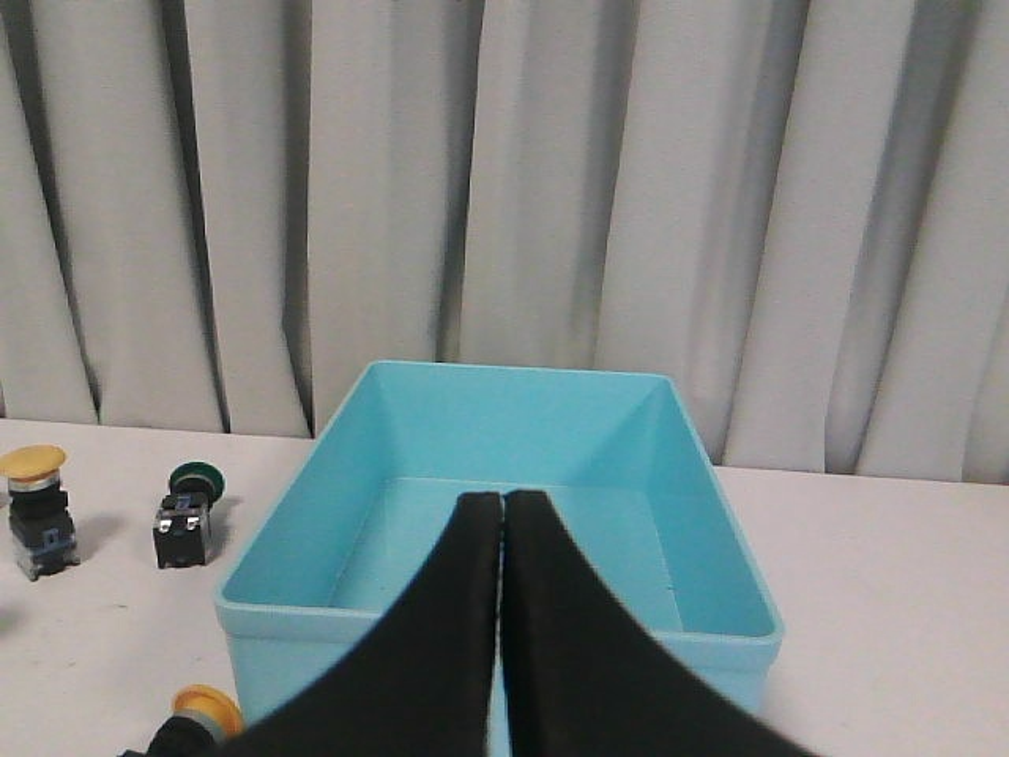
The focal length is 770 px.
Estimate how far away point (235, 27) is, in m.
0.552
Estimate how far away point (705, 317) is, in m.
0.637
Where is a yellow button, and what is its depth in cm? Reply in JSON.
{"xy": [35, 505], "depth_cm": 48.3}
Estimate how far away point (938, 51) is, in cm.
55.8
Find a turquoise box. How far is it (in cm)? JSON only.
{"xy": [301, 592], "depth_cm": 43.7}
